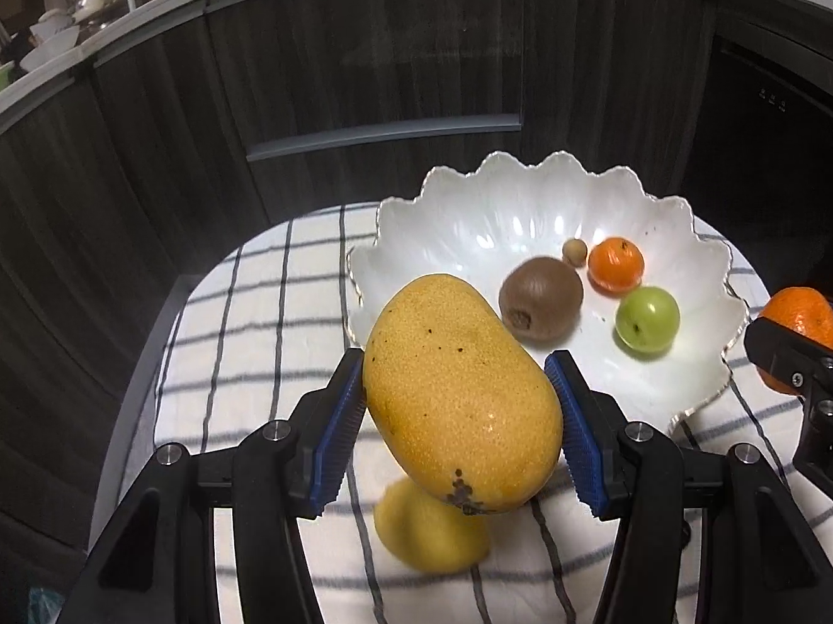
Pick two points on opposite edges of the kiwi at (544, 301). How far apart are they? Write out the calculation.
Physical size: about 6.1 cm
Endpoints: (500, 286), (580, 315)
Size in the image = sqrt((580 - 500)^2 + (315 - 286)^2) = 85 px
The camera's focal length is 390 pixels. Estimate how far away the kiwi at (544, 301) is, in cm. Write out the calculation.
Distance from the camera = focal length * physical size / size in the image = 390 * 6.1 / 85 = 28.0 cm
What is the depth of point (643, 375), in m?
0.25
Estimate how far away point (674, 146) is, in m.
0.78
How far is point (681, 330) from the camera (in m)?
0.26
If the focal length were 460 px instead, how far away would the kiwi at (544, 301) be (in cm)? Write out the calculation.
Distance from the camera = focal length * physical size / size in the image = 460 * 6.1 / 85 = 33.0 cm
